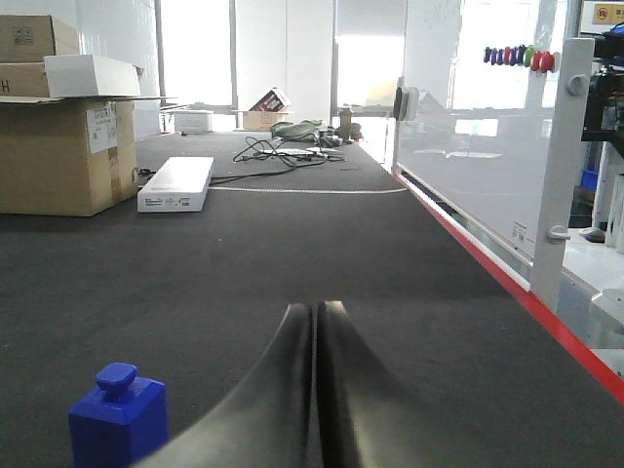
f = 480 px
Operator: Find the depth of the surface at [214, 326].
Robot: 56.5 centimetres
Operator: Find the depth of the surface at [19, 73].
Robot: 97.7 centimetres
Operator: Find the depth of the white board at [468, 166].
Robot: 101.2 centimetres
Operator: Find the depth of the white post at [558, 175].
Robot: 63.4 centimetres
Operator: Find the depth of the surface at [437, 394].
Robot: 44.5 centimetres
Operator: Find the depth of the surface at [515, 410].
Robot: 42.4 centimetres
